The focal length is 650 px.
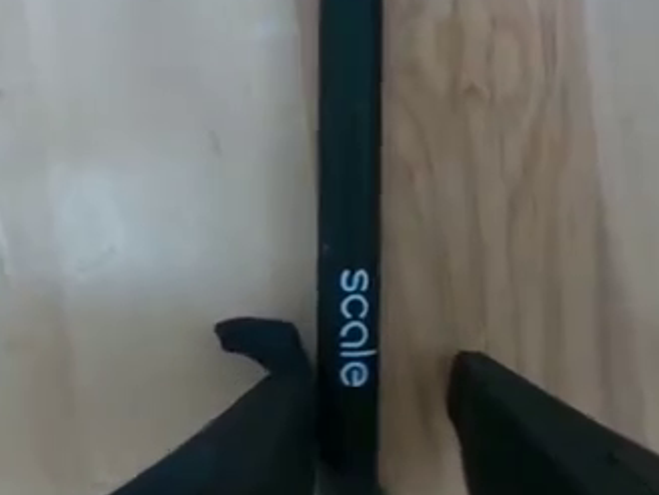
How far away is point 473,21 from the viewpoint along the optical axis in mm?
96

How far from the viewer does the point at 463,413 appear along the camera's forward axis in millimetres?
97

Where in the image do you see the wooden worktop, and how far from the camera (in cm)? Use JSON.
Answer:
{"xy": [13, 169], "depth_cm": 9.6}

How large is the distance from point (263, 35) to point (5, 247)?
0.162ft

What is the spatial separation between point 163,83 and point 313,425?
5.4cm

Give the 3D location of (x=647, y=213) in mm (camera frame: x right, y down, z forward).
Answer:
(49, -5, 99)

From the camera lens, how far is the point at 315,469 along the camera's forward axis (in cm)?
9.4

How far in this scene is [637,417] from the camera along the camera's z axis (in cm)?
10.1

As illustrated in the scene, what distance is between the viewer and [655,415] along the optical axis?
101 millimetres

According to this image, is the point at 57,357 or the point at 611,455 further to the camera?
the point at 57,357

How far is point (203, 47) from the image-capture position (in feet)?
0.313

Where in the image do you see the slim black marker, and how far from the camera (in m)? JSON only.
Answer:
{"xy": [349, 169], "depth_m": 0.090}

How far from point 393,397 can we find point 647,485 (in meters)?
0.042

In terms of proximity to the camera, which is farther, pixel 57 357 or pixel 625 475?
pixel 57 357

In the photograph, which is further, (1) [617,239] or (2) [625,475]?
(1) [617,239]

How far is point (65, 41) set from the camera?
96mm

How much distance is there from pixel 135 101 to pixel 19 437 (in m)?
0.054

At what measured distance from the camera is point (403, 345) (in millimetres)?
97

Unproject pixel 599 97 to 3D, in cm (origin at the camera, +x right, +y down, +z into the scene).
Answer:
(4.0, -2.2, 9.7)
